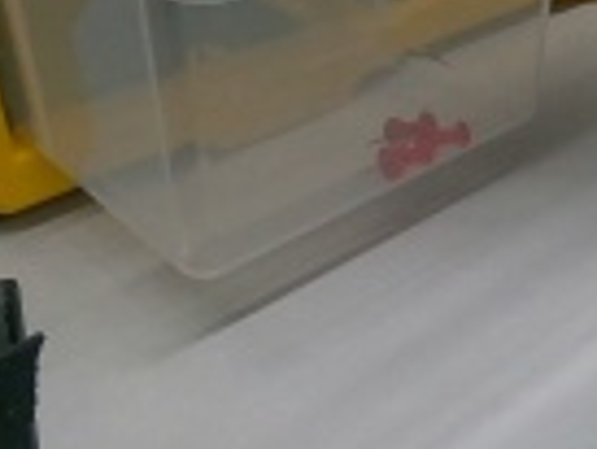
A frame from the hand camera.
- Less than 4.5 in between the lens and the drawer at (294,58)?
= no
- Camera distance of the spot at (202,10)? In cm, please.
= 18.3
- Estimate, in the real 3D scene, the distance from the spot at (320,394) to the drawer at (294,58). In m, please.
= 0.075
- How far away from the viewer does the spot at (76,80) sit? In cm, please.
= 21.5
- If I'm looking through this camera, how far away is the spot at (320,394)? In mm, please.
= 215
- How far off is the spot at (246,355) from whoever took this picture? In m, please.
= 0.227
